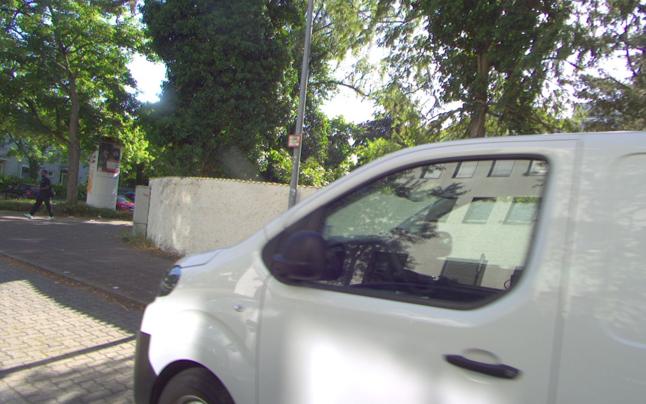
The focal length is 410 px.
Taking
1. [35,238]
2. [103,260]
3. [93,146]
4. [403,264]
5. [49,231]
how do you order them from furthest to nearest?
[93,146]
[49,231]
[35,238]
[103,260]
[403,264]

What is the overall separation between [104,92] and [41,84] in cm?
534

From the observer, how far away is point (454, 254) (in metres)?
1.60

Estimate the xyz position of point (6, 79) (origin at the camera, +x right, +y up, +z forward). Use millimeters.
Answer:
(-12615, 4676, 17283)

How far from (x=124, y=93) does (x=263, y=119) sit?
34.2ft

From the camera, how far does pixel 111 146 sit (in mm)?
22124

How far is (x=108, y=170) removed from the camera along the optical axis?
72.5 ft

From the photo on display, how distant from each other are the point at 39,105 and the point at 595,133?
73.9 feet

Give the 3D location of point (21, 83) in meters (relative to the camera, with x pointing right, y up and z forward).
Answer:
(-13.17, 4.93, 18.88)

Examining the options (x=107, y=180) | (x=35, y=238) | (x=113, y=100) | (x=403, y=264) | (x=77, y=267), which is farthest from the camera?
(x=107, y=180)

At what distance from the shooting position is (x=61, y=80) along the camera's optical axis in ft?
59.6

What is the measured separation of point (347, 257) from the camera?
1.73m

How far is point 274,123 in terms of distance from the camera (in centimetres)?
1240

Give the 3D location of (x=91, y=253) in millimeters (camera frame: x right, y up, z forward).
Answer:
(-4767, -1028, 8676)

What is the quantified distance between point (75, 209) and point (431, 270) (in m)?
19.1

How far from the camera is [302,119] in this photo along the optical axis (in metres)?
7.13

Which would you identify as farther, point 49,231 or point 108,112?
point 108,112

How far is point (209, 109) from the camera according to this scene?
1159cm

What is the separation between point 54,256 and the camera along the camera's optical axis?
7.96 m

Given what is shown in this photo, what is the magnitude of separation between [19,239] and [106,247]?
1946 millimetres

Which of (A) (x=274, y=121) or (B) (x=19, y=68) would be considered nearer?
(A) (x=274, y=121)

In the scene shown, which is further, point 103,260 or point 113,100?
point 113,100

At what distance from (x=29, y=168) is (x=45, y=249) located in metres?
47.6
